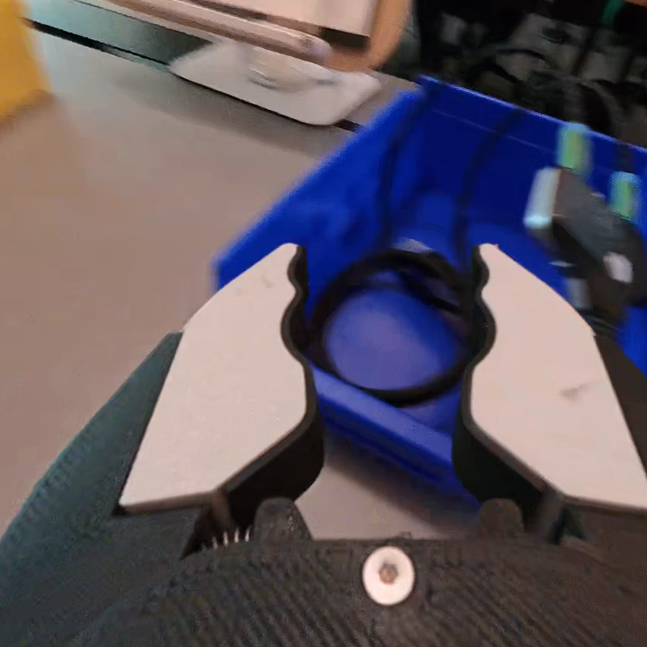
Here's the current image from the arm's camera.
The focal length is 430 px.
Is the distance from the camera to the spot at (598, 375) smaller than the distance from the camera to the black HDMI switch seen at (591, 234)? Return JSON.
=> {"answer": true}
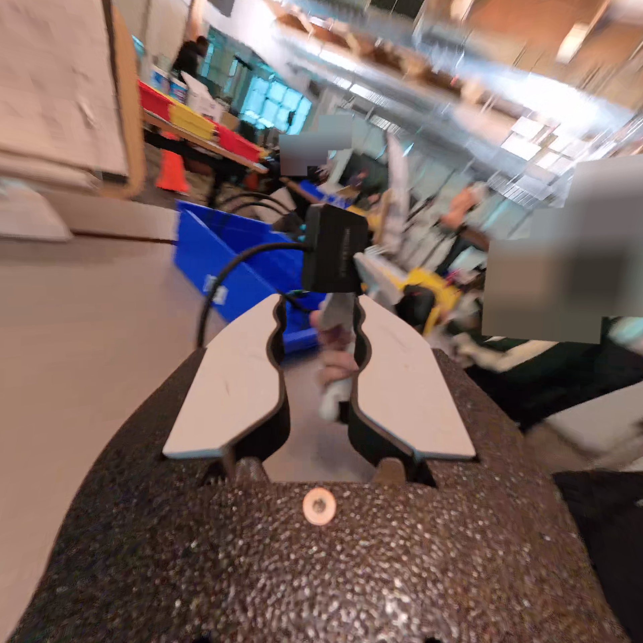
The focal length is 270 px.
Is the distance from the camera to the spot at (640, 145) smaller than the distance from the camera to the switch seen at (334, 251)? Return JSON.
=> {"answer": false}
